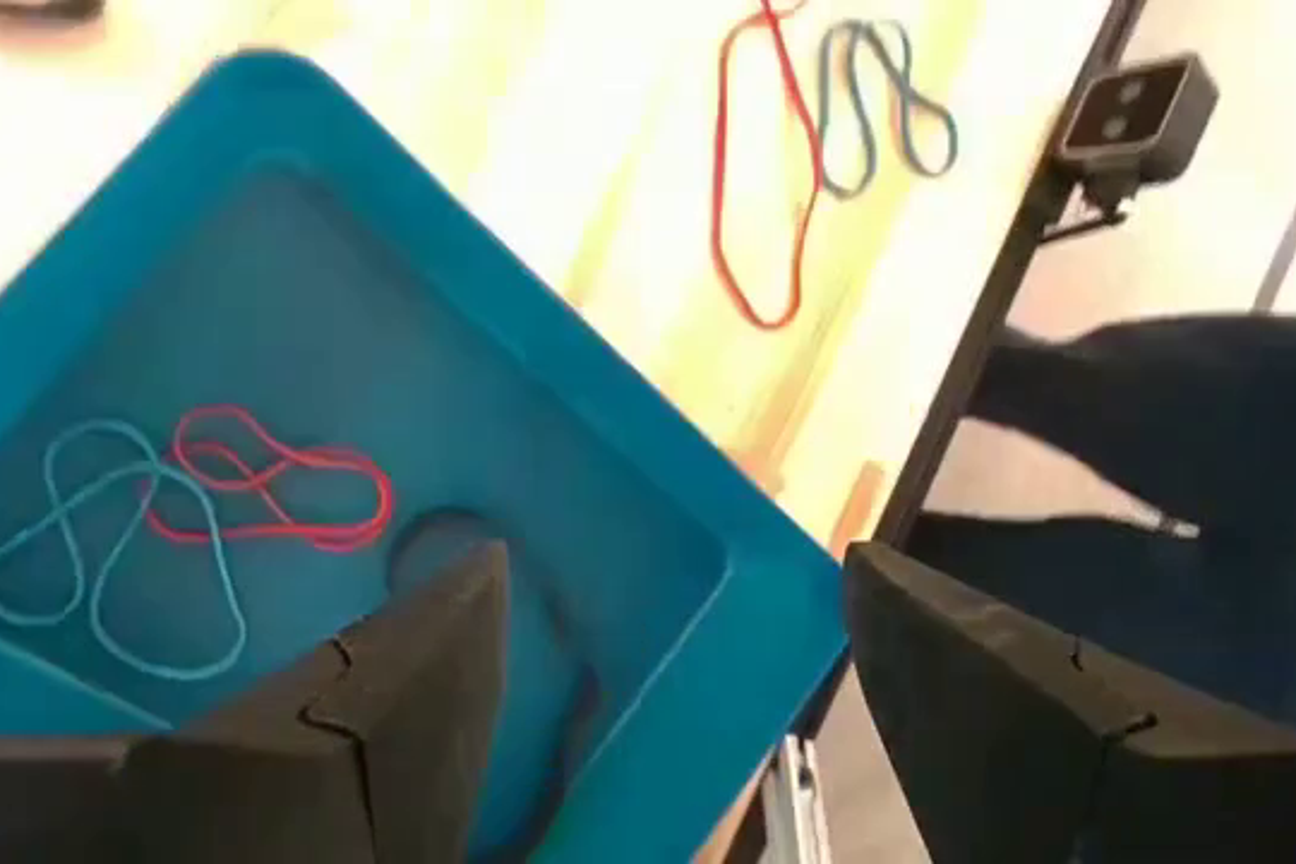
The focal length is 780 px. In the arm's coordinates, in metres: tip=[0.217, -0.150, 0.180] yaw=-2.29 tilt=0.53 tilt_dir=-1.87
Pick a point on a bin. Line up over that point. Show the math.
Bin: pixel (558, 315)
Where the gripper would land: (397, 434)
Gap right in the image ≈ 0.034 m
Gap up in the image ≈ 0.039 m
Image right, in the arm's axes = (cos(yaw), sin(yaw)) = (cos(-2.29), sin(-2.29)) = (-0.659, -0.752)
Image up, in the arm's axes = (-sin(yaw), cos(yaw)) = (0.752, -0.659)
Move = gap right × image right + gap up × image up = 0.034 × (-0.659, -0.752) + 0.039 × (0.752, -0.659) = (0.007, -0.051) m
Target = tip + move = (0.217, -0.150) + (0.007, -0.051) = (0.224, -0.201) m
Distance to move = √(0.007² + (-0.051)²) = 0.051 m
Lined up to begin with (within 0.02 m)? 0.051 ≥ 0.02, so no
